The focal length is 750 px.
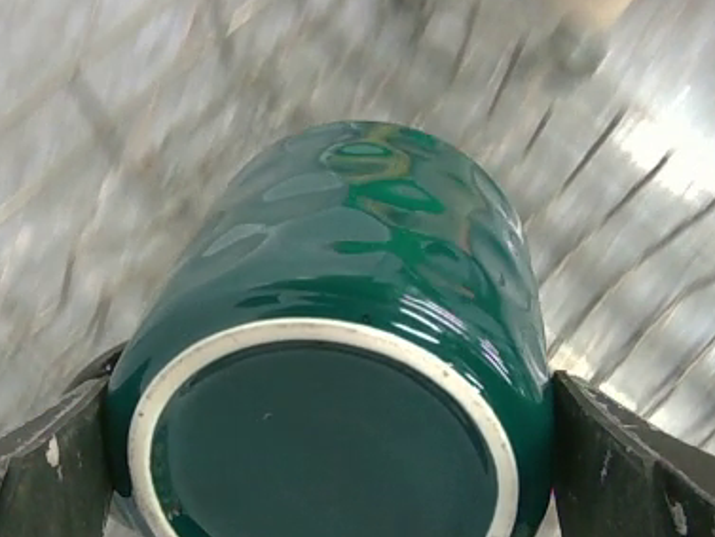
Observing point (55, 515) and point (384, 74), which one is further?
point (384, 74)

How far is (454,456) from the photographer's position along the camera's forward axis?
11.7cm

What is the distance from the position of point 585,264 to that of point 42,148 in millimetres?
317

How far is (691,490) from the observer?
3.42 inches

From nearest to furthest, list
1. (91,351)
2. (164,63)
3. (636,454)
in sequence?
(636,454) → (91,351) → (164,63)

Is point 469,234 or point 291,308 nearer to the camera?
point 291,308

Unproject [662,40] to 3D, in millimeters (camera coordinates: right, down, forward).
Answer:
(189, -141, 469)

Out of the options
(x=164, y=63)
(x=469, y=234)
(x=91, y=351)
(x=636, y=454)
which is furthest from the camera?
(x=164, y=63)

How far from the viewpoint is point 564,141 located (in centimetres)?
44.5

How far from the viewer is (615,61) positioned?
0.463 metres

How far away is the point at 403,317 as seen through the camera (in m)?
0.113

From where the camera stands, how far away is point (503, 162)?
1.440 feet

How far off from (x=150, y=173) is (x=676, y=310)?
30.6 centimetres

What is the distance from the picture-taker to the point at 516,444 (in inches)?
4.61

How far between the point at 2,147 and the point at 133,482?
1.178ft

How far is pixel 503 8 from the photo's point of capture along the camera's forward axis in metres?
0.470

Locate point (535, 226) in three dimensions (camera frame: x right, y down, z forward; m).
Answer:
(0.102, -0.023, 0.428)

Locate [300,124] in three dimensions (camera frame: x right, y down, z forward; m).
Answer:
(-0.033, -0.084, 0.438)

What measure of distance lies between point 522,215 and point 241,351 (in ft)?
1.108

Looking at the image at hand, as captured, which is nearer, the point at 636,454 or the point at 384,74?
the point at 636,454

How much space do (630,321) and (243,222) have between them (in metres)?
0.327

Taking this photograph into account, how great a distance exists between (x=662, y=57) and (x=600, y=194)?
0.103m

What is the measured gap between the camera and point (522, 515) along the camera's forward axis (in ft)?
0.398
